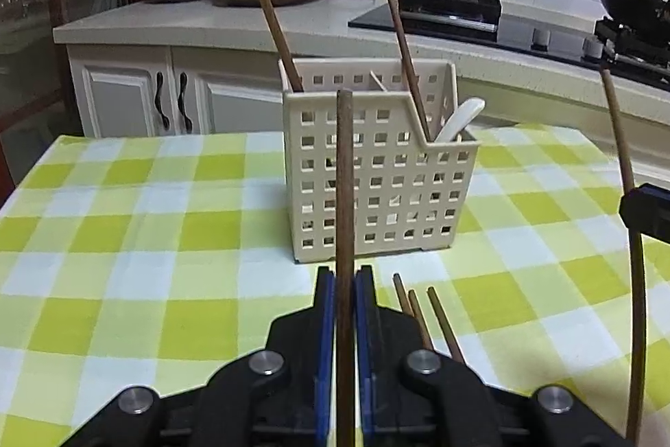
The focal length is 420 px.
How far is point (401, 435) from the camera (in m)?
0.060
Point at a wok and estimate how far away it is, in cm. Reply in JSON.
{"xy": [657, 20], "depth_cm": 62.8}
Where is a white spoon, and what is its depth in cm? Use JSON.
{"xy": [474, 104], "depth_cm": 33.1}
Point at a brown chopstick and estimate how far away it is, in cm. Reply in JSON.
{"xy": [295, 79], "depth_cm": 26.3}
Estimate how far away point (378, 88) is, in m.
0.351
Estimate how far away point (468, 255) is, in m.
0.362
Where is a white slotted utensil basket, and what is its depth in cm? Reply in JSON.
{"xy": [409, 181], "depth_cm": 31.8}
